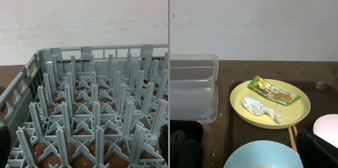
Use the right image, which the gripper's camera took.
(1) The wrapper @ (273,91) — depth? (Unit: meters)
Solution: Roughly 0.402 meters
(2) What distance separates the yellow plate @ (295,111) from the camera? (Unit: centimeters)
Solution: Roughly 35.1 centimeters
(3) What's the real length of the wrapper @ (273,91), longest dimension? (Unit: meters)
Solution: Roughly 0.123 meters
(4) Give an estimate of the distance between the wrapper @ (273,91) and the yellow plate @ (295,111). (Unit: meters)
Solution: Roughly 0.077 meters
